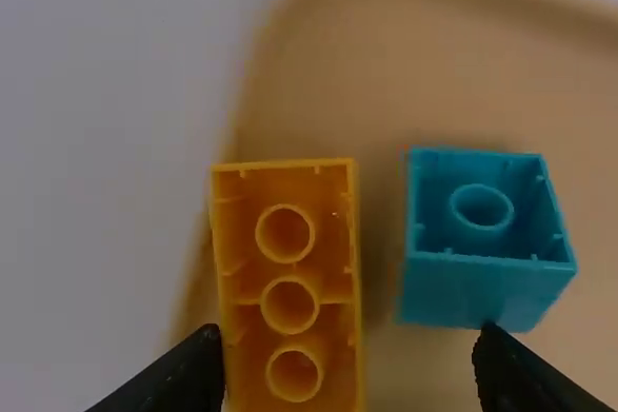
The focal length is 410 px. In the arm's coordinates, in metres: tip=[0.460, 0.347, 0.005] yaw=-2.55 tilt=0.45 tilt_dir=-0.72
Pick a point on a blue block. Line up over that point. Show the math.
Blue block: pixel (506, 283)
Spot straight below the gripper: (347, 348)
Gap right in the picture ~ 0.033 m
Gap up in the picture ~ 0.019 m
Picture right, in the arm's axes = (cos(yaw), sin(yaw)) = (cos(-2.55), sin(-2.55)) = (-0.830, -0.558)
Picture up, in the arm's axes = (-sin(yaw), cos(yaw)) = (0.558, -0.830)
Move = gap right * picture right + gap up * picture up = 0.033 * (-0.830, -0.558) + 0.019 * (0.558, -0.830) = (-0.017, -0.034) m
Goal = tip + move = (0.460, 0.347) + (-0.017, -0.034) = (0.443, 0.313) m
Length of the move = sqrt((-0.017)**2 + (-0.034)**2) = 0.038 m
Lined up to begin with (within 0.02 m)? 0.038 >= 0.02, so no
